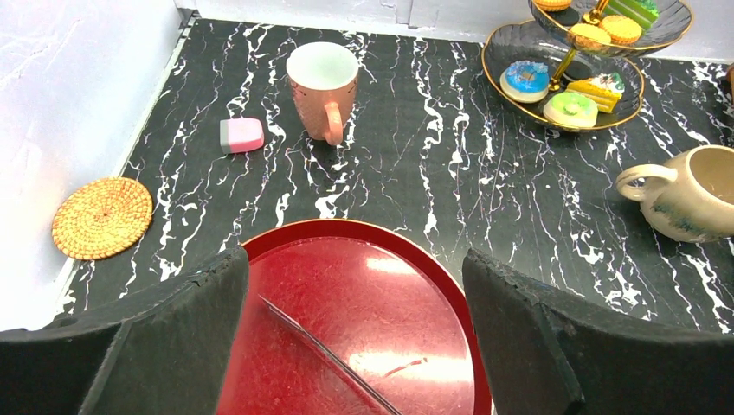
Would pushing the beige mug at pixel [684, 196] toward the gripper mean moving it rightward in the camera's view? No
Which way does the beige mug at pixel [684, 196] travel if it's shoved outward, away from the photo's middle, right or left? Right
